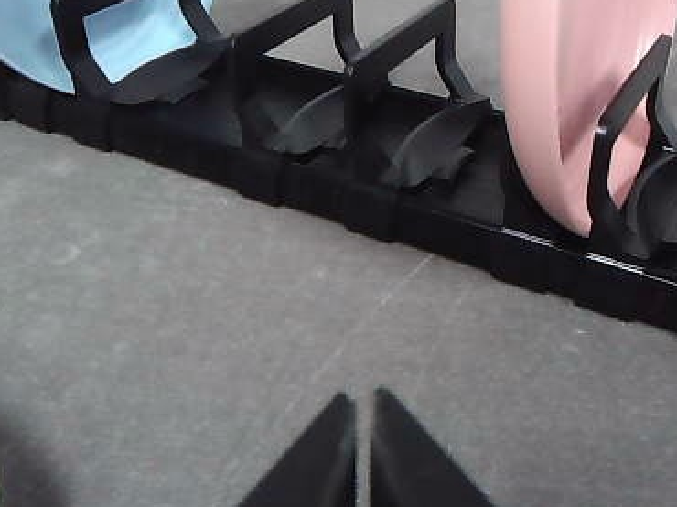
The black rack seen at 381,160 — depth, in millimeters?
371
Please compare the spot at 377,163 and the spot at 220,46 and say which is nearer to the camera.
spot at 377,163
In the actual world, the black rack seen at 381,160 is how far from the spot at 377,163, in millimeters?
3
depth of the spot at 357,271
(in millimeters)
353
depth of the spot at 344,172
(in millimeters)
378
Checking: how far is the spot at 264,149 from my camera right now, in millimeters?
386
